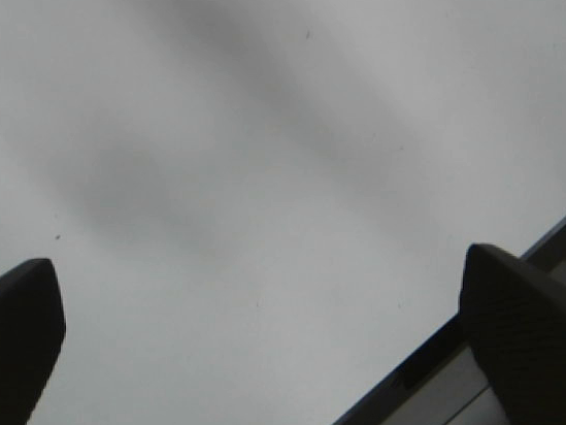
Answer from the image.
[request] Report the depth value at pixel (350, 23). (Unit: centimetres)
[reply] 23 centimetres
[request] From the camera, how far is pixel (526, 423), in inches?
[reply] 4 inches
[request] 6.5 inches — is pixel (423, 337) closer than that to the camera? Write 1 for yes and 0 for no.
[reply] 0
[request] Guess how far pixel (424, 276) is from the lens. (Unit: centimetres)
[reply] 25 centimetres
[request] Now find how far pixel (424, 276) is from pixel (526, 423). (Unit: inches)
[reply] 6 inches
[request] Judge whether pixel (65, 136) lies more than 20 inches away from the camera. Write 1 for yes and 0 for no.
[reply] 0
